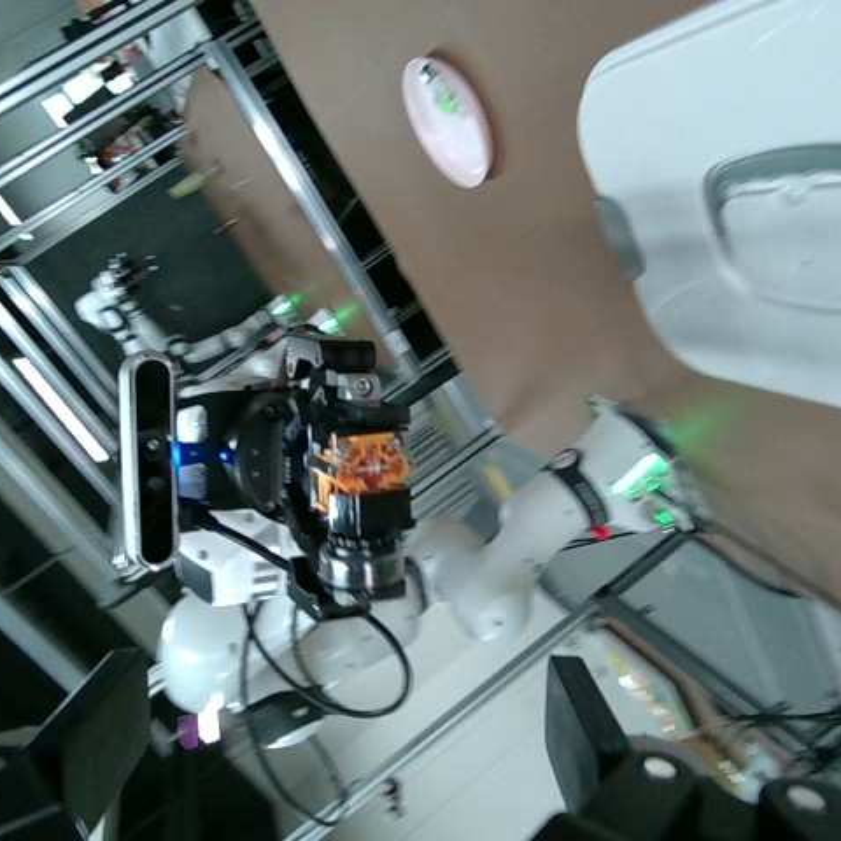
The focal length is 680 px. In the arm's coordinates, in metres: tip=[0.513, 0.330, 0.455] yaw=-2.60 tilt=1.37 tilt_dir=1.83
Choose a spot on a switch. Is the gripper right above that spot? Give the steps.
Switch: pixel (365, 473)
Where the gripper would land: right of the image
Offset right in the image: about -0.048 m
Offset up in the image: about -0.072 m
Image right, in the arm's axes = (cos(yaw), sin(yaw)) = (cos(-2.60), sin(-2.60)) = (-0.857, -0.516)
Image up, in the arm's axes = (-sin(yaw), cos(yaw)) = (0.516, -0.857)
Move = offset right * image right + offset up * image up = -0.048 * (-0.857, -0.516) + (-0.072) * (0.516, -0.857) = (0.004, 0.086) m
New position = tip + move = (0.513, 0.330) + (0.004, 0.086) = (0.517, 0.416) m
Distance to move = sqrt(0.004^2 + 0.086^2) = 0.086 m
Lined up (within 0.02 m)? 0.086 >= 0.02, so no
